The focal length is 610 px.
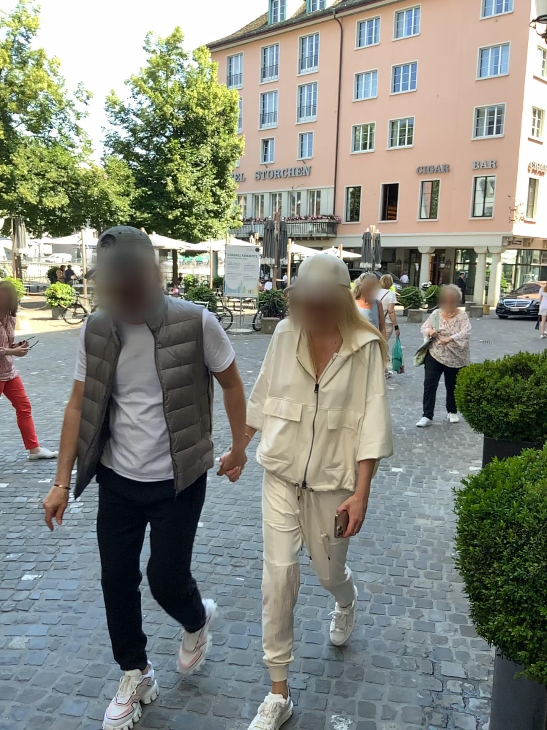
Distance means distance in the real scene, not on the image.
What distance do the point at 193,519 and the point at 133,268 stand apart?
896 mm

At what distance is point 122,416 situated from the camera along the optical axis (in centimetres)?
208

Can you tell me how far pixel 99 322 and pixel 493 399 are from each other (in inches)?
106

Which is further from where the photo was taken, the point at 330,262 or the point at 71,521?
the point at 71,521

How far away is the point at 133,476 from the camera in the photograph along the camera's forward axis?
6.96ft

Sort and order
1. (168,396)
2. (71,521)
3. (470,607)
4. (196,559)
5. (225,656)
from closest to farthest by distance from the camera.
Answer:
(470,607) < (168,396) < (225,656) < (196,559) < (71,521)

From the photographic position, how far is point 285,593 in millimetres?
2170

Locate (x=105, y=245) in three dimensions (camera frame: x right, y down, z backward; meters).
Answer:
(-0.50, -0.35, -1.82)

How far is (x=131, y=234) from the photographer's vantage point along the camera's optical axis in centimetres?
183

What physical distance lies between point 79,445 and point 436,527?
8.58 feet

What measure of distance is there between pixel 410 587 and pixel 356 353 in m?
1.65

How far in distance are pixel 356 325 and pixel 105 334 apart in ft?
2.82

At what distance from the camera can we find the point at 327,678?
2.43m

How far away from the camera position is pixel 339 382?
212cm

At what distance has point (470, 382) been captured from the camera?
13.3 ft

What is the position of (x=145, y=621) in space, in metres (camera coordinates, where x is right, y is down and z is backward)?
(-0.59, 1.18, -2.77)

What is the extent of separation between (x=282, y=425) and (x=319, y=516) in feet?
1.16

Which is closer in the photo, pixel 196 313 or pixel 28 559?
pixel 196 313

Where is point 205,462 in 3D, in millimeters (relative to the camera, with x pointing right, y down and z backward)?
(-240, 342, -2105)

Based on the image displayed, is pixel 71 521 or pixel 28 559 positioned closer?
pixel 28 559

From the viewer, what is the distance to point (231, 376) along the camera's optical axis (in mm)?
2137

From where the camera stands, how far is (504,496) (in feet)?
5.35

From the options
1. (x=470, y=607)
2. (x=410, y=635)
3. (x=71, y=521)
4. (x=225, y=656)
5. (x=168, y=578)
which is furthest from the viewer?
(x=71, y=521)
